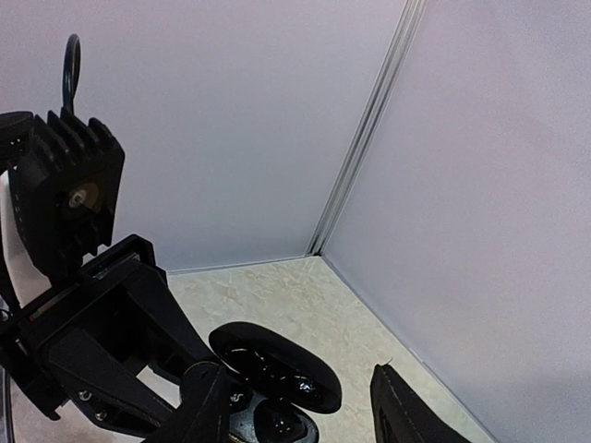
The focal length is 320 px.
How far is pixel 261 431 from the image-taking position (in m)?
0.088

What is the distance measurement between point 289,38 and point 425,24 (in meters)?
0.323

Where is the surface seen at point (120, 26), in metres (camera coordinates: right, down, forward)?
(-0.251, -0.276, 0.341)

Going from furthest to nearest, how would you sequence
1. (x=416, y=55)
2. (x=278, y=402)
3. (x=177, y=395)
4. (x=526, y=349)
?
(x=416, y=55)
(x=526, y=349)
(x=177, y=395)
(x=278, y=402)

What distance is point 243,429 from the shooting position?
0.089 metres

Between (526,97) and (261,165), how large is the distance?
0.525m

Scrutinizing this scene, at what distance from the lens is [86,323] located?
0.112 m

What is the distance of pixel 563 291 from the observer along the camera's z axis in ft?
1.242

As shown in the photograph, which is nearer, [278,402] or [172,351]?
[278,402]

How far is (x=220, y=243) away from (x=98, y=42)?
0.469m

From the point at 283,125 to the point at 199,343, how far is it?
21.00 inches

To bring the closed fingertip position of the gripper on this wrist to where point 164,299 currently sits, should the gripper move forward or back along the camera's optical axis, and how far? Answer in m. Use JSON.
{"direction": "forward", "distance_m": 0.038}

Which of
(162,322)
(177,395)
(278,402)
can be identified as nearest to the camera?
(278,402)

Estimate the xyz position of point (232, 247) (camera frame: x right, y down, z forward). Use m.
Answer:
(-0.146, 0.063, 0.705)

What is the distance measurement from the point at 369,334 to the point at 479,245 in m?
0.287

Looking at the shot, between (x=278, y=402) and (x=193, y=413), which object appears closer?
(x=193, y=413)

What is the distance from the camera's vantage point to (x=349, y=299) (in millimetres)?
701

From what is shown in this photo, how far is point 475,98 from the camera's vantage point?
0.501m

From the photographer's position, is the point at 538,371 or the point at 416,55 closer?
the point at 538,371

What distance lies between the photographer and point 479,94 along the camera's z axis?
0.493 metres

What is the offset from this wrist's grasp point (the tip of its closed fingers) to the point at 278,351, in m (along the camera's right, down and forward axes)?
(-0.008, -0.007, 0.010)

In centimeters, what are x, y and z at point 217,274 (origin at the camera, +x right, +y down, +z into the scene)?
(-16.5, 11.3, 63.5)

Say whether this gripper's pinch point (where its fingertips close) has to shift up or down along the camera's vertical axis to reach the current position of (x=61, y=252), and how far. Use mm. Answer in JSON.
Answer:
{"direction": "up", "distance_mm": 42}

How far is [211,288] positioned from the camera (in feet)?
1.938

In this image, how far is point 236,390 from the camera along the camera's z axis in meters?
0.100

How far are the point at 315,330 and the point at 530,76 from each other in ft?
2.046

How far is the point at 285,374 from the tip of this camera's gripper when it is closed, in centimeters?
0.9
